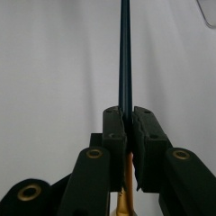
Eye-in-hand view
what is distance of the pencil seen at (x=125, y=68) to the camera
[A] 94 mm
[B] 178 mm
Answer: A
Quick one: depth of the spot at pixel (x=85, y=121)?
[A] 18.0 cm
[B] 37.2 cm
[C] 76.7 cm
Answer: A
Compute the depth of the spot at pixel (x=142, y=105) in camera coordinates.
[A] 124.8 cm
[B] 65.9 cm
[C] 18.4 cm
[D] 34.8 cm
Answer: C
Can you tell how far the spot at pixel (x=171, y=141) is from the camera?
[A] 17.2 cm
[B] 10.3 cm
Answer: A
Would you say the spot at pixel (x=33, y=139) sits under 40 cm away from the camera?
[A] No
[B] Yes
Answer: B
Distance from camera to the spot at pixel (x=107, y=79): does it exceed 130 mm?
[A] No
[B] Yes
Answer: B
